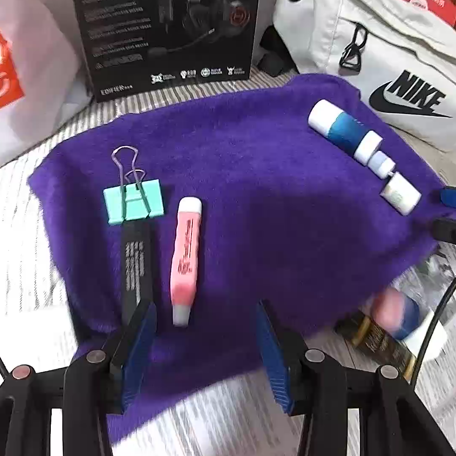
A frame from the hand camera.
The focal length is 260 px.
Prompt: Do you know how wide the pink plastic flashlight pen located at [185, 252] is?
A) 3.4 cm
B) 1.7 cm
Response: B

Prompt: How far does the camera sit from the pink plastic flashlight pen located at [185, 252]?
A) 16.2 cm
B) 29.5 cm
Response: A

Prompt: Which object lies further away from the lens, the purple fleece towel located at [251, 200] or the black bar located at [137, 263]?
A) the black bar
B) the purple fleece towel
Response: B

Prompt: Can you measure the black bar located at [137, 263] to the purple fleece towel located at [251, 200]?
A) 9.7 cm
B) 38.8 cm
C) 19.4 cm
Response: A

